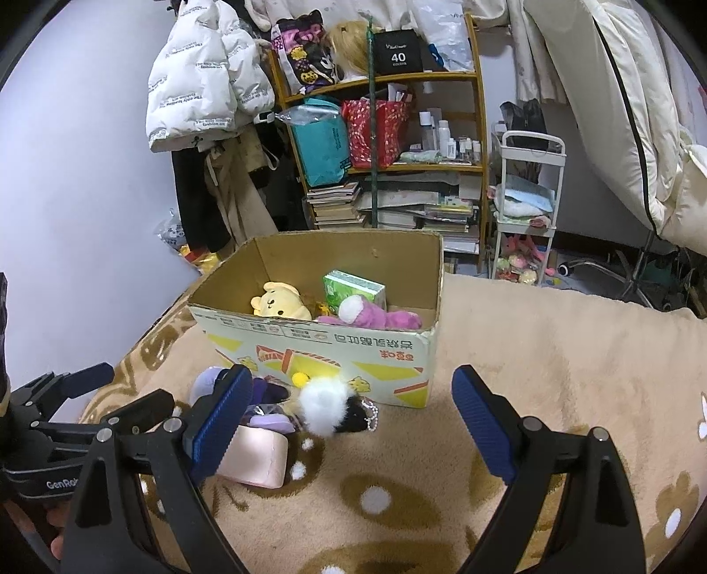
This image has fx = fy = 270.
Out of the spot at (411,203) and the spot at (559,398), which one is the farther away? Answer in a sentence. The farther one is the spot at (411,203).
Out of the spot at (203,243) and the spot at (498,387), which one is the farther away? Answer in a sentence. The farther one is the spot at (203,243).
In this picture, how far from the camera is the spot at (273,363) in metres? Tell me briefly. Approximately 0.261 meters.
